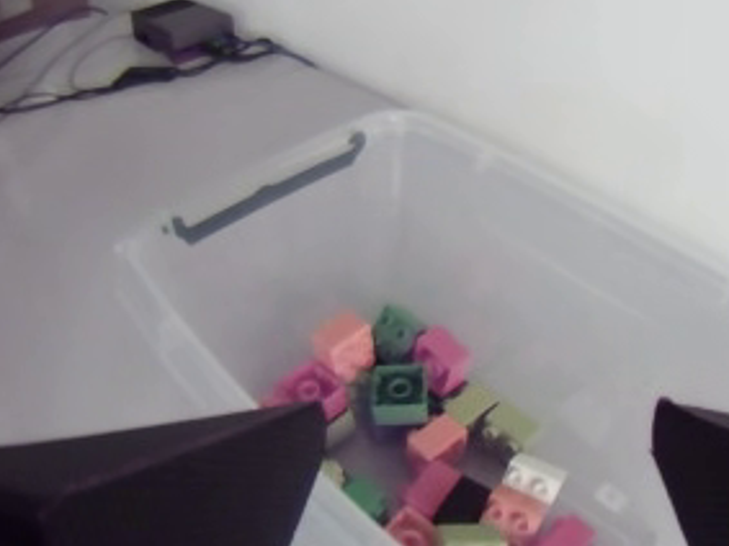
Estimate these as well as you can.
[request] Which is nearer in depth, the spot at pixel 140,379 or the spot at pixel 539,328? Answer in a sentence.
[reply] The spot at pixel 539,328 is nearer.
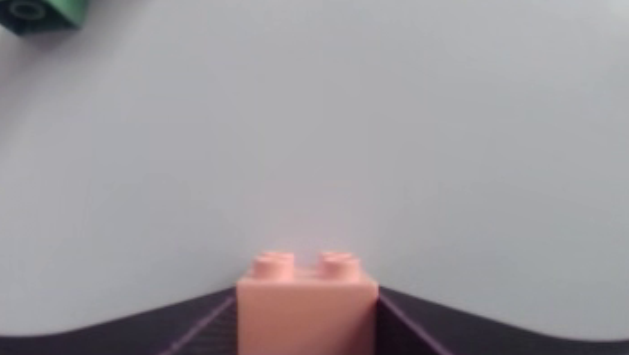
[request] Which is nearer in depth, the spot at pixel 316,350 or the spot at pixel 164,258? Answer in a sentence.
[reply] The spot at pixel 316,350 is nearer.
